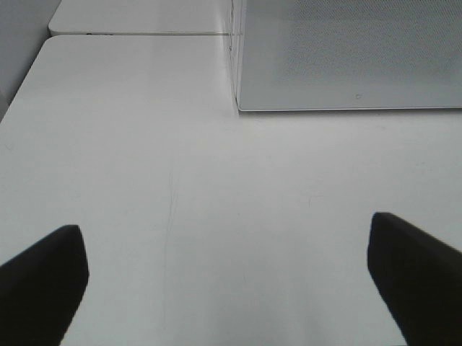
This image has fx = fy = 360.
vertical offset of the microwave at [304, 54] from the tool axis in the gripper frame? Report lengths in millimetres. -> 33 mm up
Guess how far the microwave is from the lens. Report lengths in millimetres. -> approx. 459 mm
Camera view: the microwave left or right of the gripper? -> right
